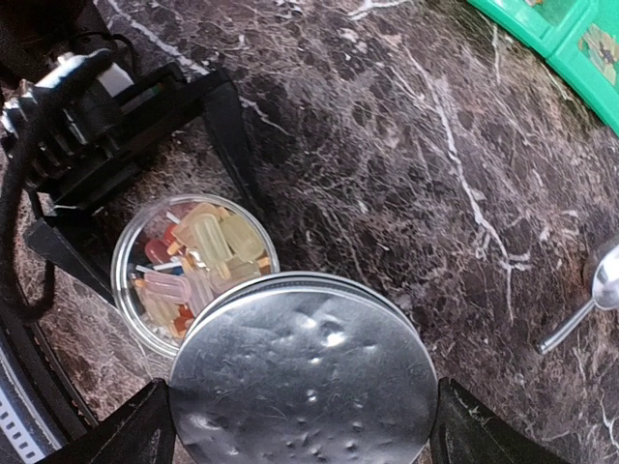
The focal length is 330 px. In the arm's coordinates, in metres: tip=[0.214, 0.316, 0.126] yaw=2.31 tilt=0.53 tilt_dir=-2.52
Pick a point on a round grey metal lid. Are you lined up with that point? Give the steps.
Round grey metal lid: pixel (302, 367)
Where the gripper would land: (301, 400)
Offset right in the picture: about -0.001 m
Offset up in the picture: about 0.015 m
Picture right, in the arm's axes = (cos(yaw), sin(yaw)) = (cos(2.31), sin(2.31)) = (-0.674, 0.739)
Picture up, in the arm's axes = (-sin(yaw), cos(yaw)) = (-0.739, -0.674)
Move = offset right * picture right + offset up * picture up = -0.001 * (-0.674, 0.739) + 0.015 * (-0.739, -0.674) = (-0.010, -0.011) m
Goal = tip + move = (0.214, 0.316) + (-0.010, -0.011) = (0.204, 0.305) m
Length of the move = sqrt((-0.010)^2 + (-0.011)^2) = 0.015 m
Lined up (within 0.02 m)? 0.015 < 0.02, so yes
